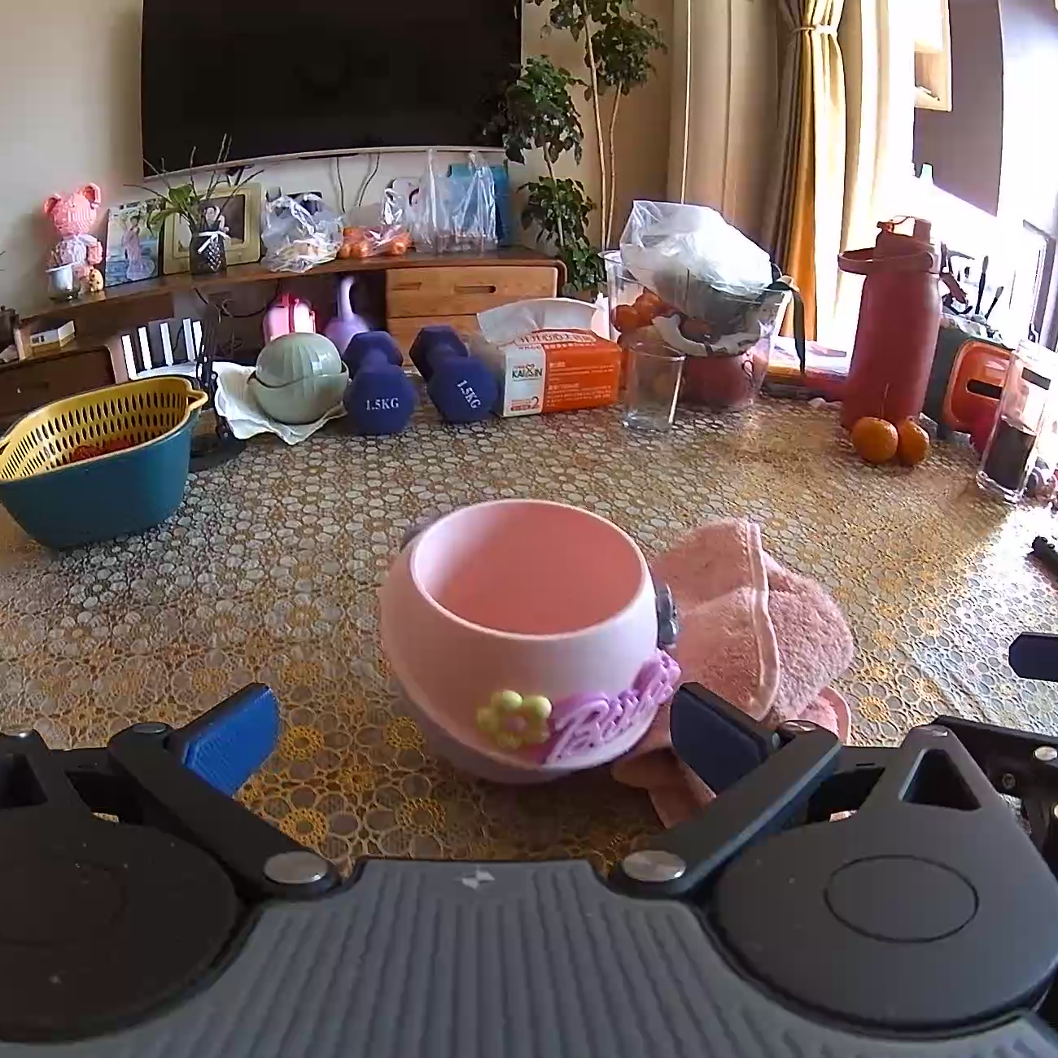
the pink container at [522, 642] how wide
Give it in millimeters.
89
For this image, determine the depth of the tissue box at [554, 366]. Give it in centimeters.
54.6
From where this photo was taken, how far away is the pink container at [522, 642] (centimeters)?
17.5
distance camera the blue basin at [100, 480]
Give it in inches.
13.2
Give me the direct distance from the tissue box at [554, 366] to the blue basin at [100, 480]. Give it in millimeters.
397
